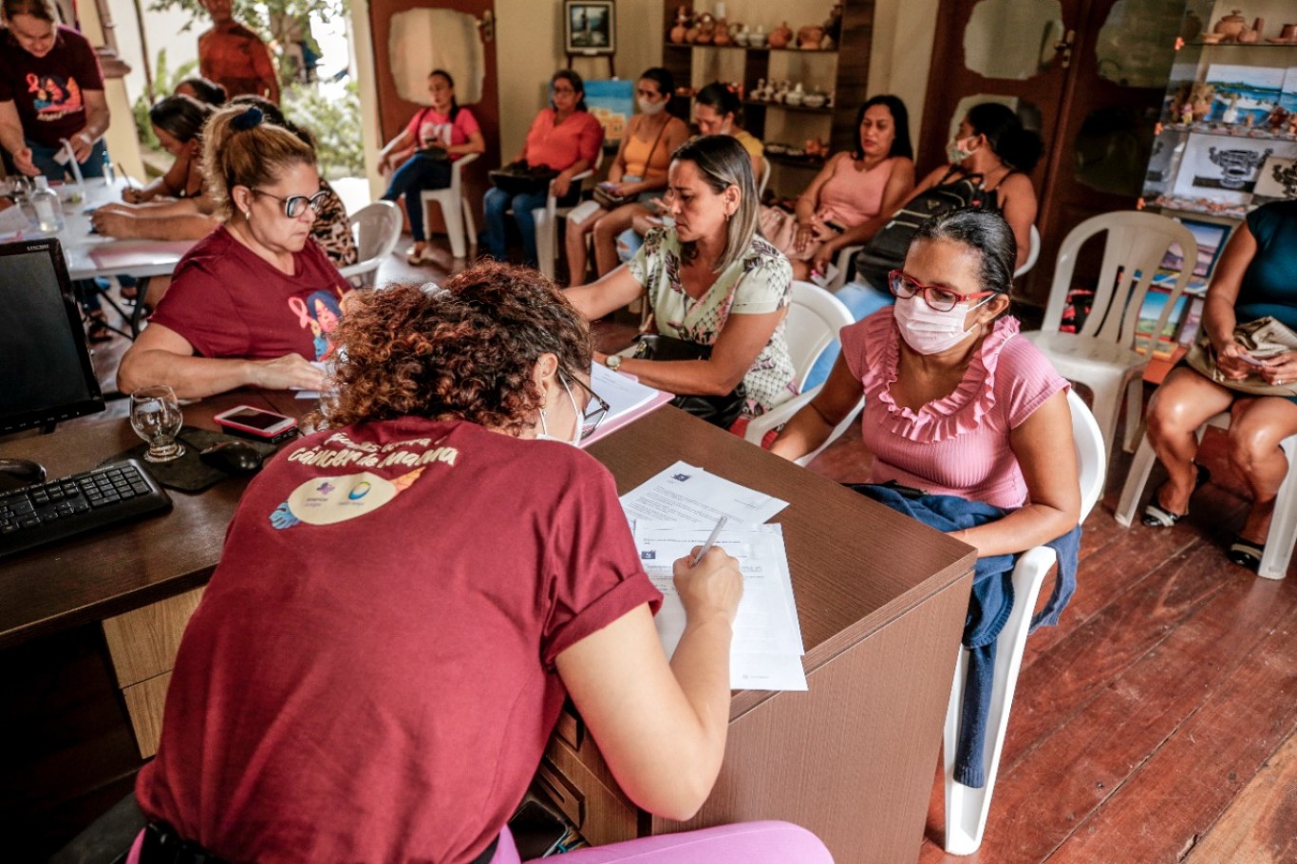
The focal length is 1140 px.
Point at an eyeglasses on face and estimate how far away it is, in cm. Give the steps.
Location: (929, 292)
Opposite edges: (888, 282), (988, 296)
Span in pixels = sqrt((988 - 888)^2 + (296 - 282)^2) = 101 px
Physical span: about 14.4 cm
Depth = focal length * physical span / span in pixels = 1140 * 14.4 / 101 = 162.5 cm
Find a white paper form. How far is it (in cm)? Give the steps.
Location: (757, 608)
Opposite edges: (646, 523), (805, 687)
Span in pixels = sqrt((805 - 646)^2 + (687 - 523)^2) = 228 px
Physical span: about 24.8 cm
Depth = focal length * physical span / span in pixels = 1140 * 24.8 / 228 = 124.0 cm
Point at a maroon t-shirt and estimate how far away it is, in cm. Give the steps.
Location: (389, 644)
Opposite edges: (195, 838), (576, 449)
Span in pixels = sqrt((576 - 195)^2 + (838 - 449)^2) = 545 px
Physical span: about 46.8 cm
Depth = focal length * physical span / span in pixels = 1140 * 46.8 / 545 = 97.9 cm
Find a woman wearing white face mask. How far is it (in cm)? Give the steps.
Location: (955, 389)
Opposite edges: (911, 244), (1017, 551)
Span in pixels = sqrt((1017 - 911)^2 + (551 - 244)^2) = 325 px
Physical span: about 46.1 cm
Depth = focal length * physical span / span in pixels = 1140 * 46.1 / 325 = 161.7 cm
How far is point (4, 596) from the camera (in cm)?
127.1
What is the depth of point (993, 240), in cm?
160.1
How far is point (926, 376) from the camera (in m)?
1.713
